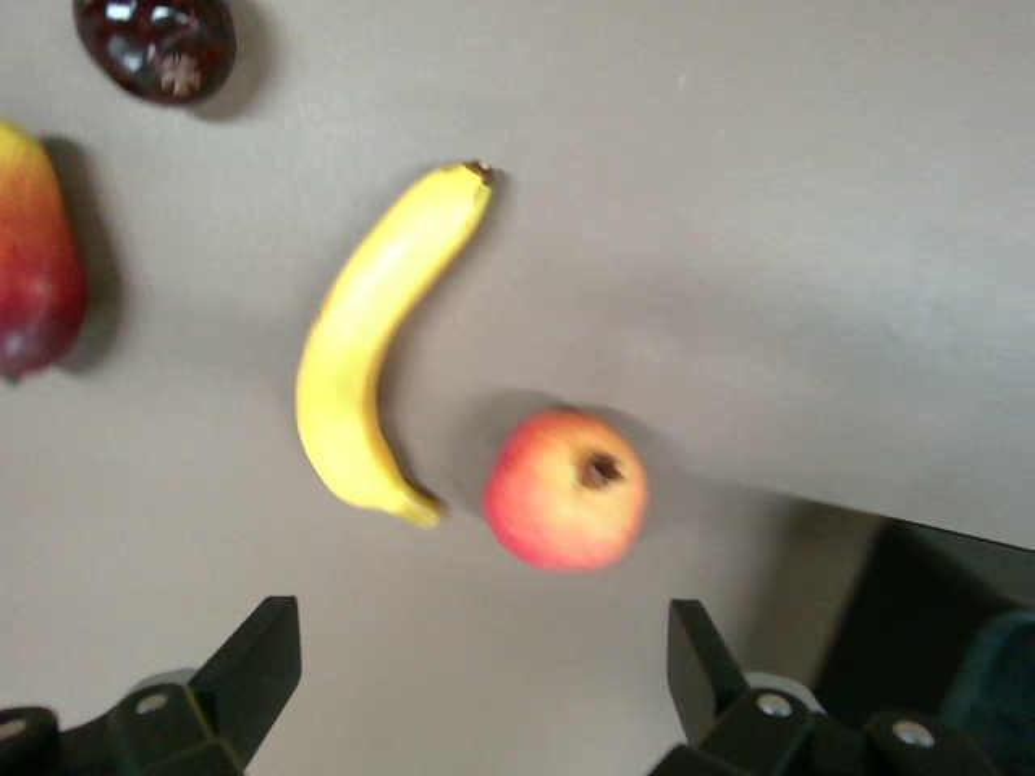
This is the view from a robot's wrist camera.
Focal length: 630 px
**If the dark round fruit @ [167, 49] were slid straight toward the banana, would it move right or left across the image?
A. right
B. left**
A

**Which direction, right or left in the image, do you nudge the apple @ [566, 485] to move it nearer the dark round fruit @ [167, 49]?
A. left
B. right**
A

